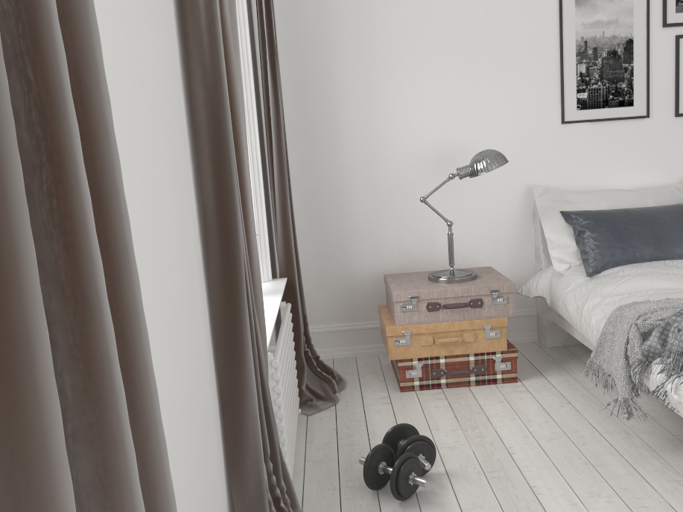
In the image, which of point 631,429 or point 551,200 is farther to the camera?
point 551,200

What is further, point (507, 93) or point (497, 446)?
point (507, 93)

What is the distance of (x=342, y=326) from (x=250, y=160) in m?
1.41

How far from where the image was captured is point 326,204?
4.08 m

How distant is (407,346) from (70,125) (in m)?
3.18

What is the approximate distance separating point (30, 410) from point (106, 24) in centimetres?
85

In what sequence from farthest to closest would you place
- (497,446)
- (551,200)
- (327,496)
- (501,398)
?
(551,200), (501,398), (497,446), (327,496)

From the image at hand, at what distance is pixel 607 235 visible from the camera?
354cm

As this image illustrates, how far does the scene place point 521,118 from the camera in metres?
4.03

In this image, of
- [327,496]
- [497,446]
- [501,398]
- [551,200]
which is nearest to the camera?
[327,496]

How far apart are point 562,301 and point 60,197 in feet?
11.1

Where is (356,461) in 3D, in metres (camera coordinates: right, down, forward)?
(0.06, 0.87, 2.80)

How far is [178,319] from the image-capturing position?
135cm

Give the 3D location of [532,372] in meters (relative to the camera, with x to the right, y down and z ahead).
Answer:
(1.07, 0.65, 3.69)

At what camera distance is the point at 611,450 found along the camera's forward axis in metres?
2.72

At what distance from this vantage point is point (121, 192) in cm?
49

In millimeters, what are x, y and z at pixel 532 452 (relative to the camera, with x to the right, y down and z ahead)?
(801, 824, 2752)

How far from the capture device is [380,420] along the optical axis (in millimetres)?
3195

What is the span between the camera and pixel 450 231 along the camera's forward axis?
143 inches

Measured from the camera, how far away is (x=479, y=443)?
113 inches

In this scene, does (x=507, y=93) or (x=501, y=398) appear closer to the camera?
(x=501, y=398)

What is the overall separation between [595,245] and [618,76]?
3.89 ft

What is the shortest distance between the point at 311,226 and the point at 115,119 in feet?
10.0
